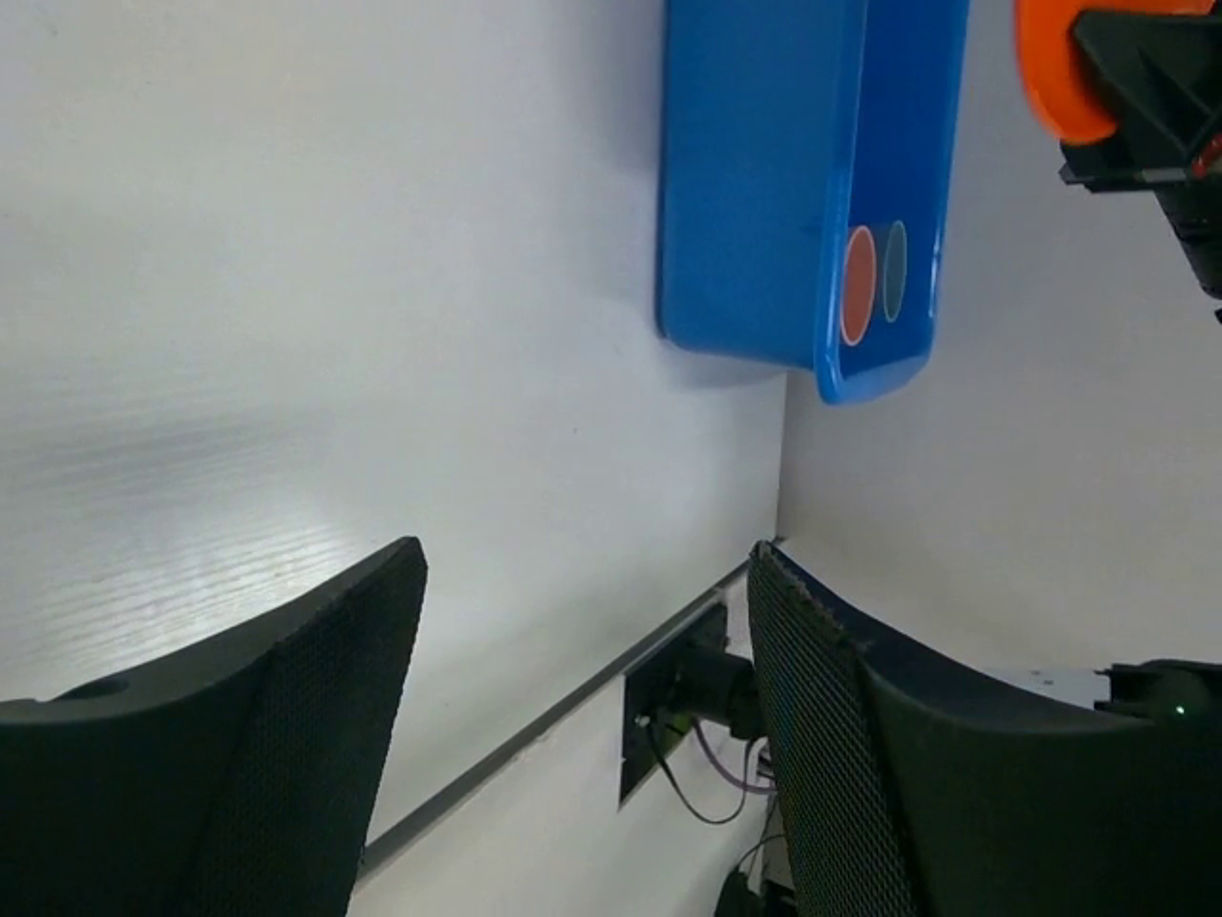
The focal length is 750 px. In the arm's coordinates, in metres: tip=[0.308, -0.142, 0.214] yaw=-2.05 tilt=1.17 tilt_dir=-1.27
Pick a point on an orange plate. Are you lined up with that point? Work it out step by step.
Orange plate: at (1058, 86)
Where the gripper would land, going straight down: (92, 457)
Offset right in the picture ≈ 0.294 m
Offset up in the picture ≈ 0.153 m
Picture right, in the arm's axes = (cos(yaw), sin(yaw)) = (cos(-2.05), sin(-2.05)) = (-0.461, -0.887)
Picture up, in the arm's axes = (-sin(yaw), cos(yaw)) = (0.887, -0.461)
Move = offset right × picture right + offset up × picture up = 0.294 × (-0.461, -0.887) + 0.153 × (0.887, -0.461) = (0.000, -0.331) m
New position = tip + move = (0.308, -0.142) + (0.000, -0.331) = (0.308, -0.473) m
Distance to move = √(0.000² + (-0.331)²) = 0.331 m
Lined up (within 0.02 m)? 0.331 ≥ 0.02, so no
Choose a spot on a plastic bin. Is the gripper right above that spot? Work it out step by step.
Plastic bin: at (808, 113)
Where the gripper would land, going straight down: (92, 457)
Offset right in the picture ≈ 0.365 m
Offset up in the picture ≈ 0.175 m
Picture right, in the arm's axes = (cos(yaw), sin(yaw)) = (cos(-2.05), sin(-2.05)) = (-0.461, -0.887)
Picture up, in the arm's axes = (-sin(yaw), cos(yaw)) = (0.887, -0.461)
Move = offset right × picture right + offset up × picture up = 0.365 × (-0.461, -0.887) + 0.175 × (0.887, -0.461) = (-0.013, -0.404) m
New position = tip + move = (0.308, -0.142) + (-0.013, -0.404) = (0.295, -0.546) m
Distance to move = √((-0.013)² + (-0.404)²) = 0.404 m
Lined up (within 0.02 m)? 0.404 ≥ 0.02, so no
